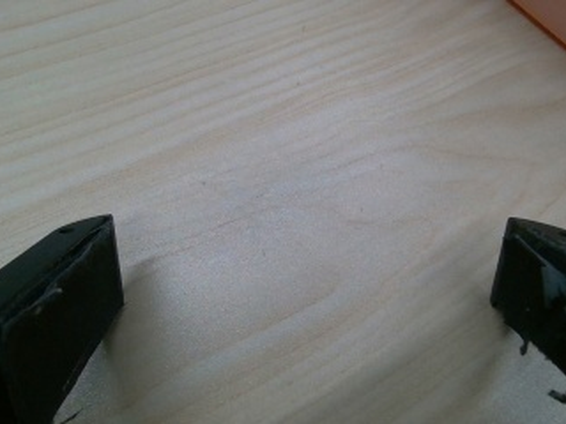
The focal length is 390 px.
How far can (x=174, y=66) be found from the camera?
0.442 feet

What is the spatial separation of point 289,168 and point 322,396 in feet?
0.21

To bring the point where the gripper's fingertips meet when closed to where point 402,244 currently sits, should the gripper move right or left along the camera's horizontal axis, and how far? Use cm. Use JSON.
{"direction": "right", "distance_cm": 2.7}

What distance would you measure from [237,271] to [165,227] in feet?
0.08

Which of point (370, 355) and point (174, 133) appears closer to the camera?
point (370, 355)

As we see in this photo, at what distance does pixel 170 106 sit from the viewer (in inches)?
4.99

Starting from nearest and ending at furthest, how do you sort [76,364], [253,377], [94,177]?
[76,364], [253,377], [94,177]

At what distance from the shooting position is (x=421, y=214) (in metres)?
0.11

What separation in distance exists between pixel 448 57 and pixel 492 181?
0.170ft

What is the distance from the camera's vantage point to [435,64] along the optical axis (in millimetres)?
139

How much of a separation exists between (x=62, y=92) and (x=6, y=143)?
0.081ft

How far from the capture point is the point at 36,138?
0.393 ft

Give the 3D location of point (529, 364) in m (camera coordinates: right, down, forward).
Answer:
(0.060, 0.037, 0.095)

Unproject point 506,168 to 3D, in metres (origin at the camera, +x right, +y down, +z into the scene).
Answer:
(0.070, -0.013, 0.121)

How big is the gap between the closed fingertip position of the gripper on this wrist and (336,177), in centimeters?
2.1

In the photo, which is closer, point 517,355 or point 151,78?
point 517,355

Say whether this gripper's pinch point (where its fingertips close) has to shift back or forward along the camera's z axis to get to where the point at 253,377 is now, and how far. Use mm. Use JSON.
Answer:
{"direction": "back", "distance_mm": 21}

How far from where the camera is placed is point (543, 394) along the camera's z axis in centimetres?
9.0

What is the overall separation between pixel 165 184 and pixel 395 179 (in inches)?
2.73

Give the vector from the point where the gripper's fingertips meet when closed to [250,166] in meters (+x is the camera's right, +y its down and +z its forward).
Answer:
(-0.017, -0.021, 0.004)

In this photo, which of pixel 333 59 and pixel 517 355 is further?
pixel 333 59

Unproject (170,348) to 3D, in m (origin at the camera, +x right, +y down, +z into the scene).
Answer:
(-0.028, 0.034, 0.094)

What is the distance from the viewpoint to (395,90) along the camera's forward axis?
13.3cm

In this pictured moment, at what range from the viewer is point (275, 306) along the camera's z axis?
0.328 feet

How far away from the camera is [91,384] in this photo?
0.296ft

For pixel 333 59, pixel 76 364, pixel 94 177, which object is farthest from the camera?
pixel 333 59

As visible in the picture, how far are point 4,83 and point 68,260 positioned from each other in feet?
0.32
